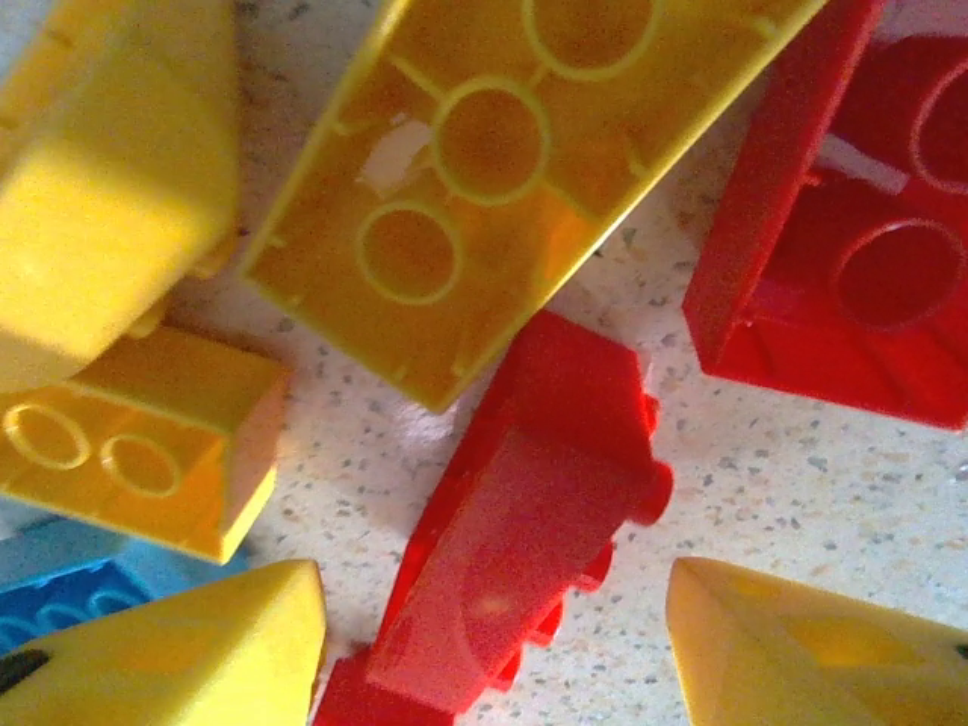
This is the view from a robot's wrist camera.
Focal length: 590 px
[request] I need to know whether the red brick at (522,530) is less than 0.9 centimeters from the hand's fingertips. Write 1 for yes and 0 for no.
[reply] 0
